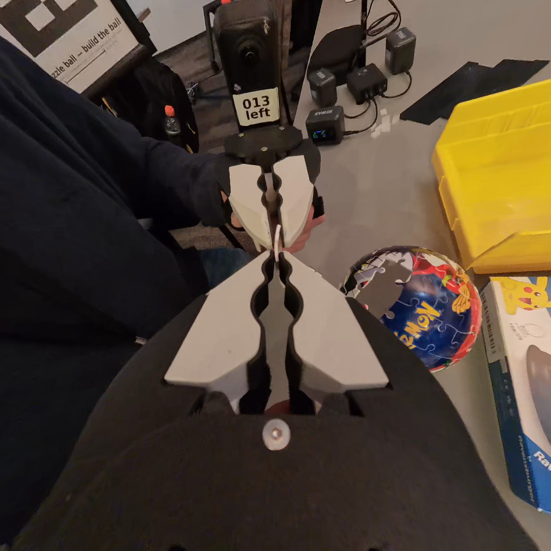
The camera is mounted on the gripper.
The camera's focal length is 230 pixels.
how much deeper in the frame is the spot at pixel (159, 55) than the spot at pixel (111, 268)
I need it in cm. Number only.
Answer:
388.7
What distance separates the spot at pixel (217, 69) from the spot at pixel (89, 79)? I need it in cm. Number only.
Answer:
327.3
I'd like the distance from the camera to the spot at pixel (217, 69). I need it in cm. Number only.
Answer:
288.5
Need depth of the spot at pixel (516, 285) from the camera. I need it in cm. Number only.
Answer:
23.4
